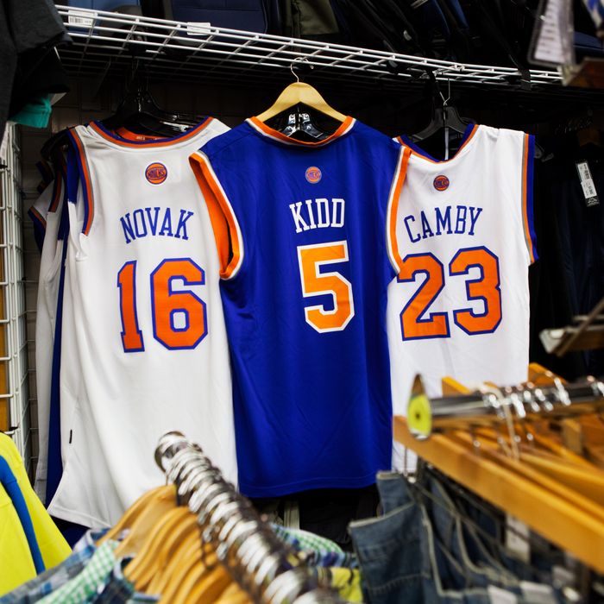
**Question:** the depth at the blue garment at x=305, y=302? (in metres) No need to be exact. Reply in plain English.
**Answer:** Around 2.0 m.

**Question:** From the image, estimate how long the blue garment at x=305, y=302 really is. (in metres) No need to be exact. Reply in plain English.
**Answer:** 0.7 m, roughly.

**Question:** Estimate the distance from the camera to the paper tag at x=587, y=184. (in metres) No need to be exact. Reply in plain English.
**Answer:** 2.4 m.

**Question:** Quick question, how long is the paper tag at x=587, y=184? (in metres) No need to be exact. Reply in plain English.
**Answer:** About 0.1 m.

